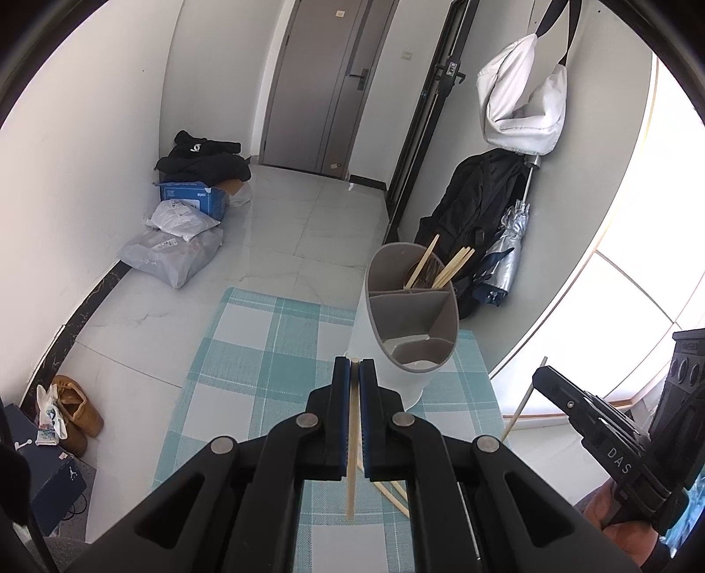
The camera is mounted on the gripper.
Prompt: Next, the distance between the spot at 290,269 and the teal checked mat seen at 247,348. (Unit: millimetres)
Response: 865 millimeters

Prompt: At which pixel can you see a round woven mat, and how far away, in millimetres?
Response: round woven mat not visible

